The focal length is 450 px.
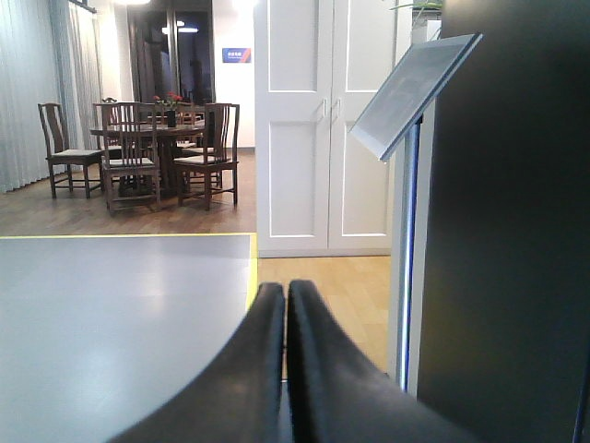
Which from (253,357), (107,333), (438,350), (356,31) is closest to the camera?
(253,357)

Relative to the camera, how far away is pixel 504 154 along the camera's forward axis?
0.806 m

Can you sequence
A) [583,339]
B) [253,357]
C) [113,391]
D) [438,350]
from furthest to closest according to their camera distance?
[113,391] → [438,350] → [583,339] → [253,357]

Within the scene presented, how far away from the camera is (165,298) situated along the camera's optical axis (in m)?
2.444

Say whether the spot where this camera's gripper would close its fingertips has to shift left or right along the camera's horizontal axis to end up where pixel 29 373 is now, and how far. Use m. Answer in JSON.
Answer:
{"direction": "left", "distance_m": 1.014}

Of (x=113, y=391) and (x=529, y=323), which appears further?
(x=113, y=391)

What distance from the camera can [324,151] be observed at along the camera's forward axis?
2841mm

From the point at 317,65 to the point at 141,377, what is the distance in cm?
191.9

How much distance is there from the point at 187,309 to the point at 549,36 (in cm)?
200.9

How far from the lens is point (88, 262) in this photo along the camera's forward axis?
303.2 centimetres

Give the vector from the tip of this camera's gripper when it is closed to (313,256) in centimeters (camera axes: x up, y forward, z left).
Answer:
(-33.2, 287.1, -19.9)

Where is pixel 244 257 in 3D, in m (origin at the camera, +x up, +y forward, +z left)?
(-0.367, 2.984, 0.254)

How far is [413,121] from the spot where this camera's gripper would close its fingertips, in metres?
0.560

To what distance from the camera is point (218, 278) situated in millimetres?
2665

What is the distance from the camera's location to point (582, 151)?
2.004 ft

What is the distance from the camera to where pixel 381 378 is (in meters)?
0.074

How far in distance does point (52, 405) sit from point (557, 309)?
1.656 m

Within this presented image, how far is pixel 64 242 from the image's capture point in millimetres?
3493

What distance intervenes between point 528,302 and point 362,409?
0.783m

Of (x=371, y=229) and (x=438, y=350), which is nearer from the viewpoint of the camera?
(x=438, y=350)

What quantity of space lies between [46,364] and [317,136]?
184.1cm

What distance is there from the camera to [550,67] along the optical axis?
2.202 feet

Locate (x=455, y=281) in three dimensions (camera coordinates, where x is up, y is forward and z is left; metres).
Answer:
(-0.180, 1.018, -0.383)

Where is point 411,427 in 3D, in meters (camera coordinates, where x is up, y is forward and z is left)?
(-0.030, 0.061, -0.017)

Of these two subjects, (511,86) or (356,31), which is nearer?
(511,86)

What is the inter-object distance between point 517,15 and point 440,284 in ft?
2.033

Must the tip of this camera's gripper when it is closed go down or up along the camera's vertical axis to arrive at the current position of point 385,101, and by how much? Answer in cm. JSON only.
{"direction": "up", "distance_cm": 20.1}
